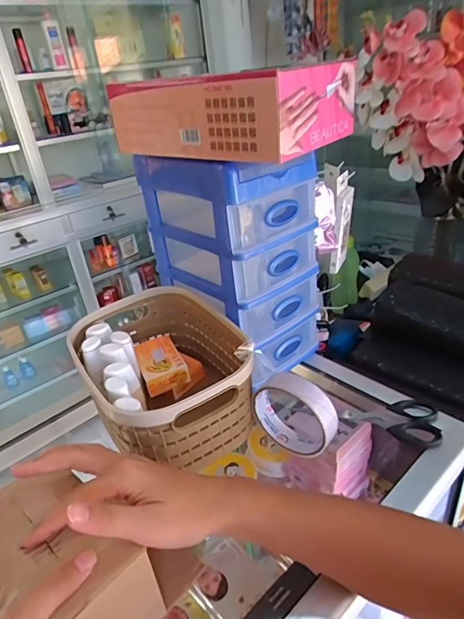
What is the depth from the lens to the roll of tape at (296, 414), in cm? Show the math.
Edge pixels: (264, 383), (328, 446)
True size across the view ≈ 9.0 cm
Size in pixels = √((328 - 264)² + (446 - 383)²) = 90 px
Focal length ≈ 420 px
Depth = focal length · true size / size in pixels = 420 · 9.0 / 90 = 42.0 cm
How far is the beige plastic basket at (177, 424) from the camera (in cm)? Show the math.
Edge pixels: (71, 356), (253, 356)
True size across the view ≈ 20.7 cm
Size in pixels = 253 - 71 = 182 px
Depth = focal length · true size / size in pixels = 420 · 20.7 / 182 = 47.8 cm
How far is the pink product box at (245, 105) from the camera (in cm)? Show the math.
Edge pixels: (114, 131), (354, 108)
True size across the view ≈ 24.6 cm
Size in pixels = √((354 - 114)² + (131 - 108)²) = 241 px
Depth = focal length · true size / size in pixels = 420 · 24.6 / 241 = 42.9 cm
